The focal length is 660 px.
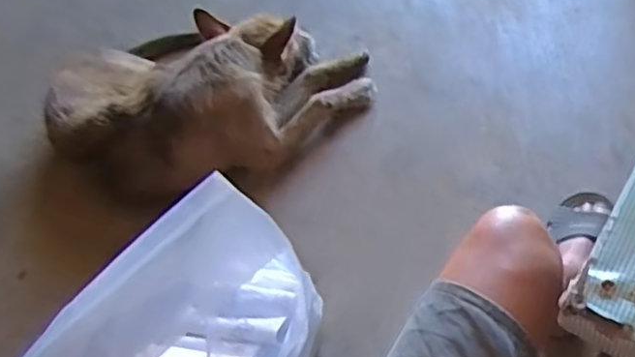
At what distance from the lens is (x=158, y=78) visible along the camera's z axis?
3.752ft

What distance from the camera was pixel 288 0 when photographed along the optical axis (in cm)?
147.0

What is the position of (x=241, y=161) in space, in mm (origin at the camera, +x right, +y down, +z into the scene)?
(-117, -27, 1154)

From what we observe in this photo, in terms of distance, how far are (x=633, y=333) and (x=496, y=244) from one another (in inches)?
8.70

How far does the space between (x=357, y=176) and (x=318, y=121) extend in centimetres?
12.6

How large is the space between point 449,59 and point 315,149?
0.32 meters

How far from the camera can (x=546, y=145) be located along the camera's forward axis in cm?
112.4

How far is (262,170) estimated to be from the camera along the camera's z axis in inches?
46.47

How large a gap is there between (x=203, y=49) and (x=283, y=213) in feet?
0.98

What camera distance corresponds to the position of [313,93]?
1276 mm

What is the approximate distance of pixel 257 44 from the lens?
1201 millimetres

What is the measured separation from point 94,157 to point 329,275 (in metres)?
0.47

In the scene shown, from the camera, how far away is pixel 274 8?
1453 millimetres

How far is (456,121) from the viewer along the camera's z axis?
1202mm

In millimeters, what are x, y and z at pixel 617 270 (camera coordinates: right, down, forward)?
(153, 47, 314)

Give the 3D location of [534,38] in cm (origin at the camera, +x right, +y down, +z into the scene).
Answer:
(43.2, -27.9, 127.4)

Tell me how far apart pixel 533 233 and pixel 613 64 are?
833mm

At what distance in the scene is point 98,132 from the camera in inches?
46.67
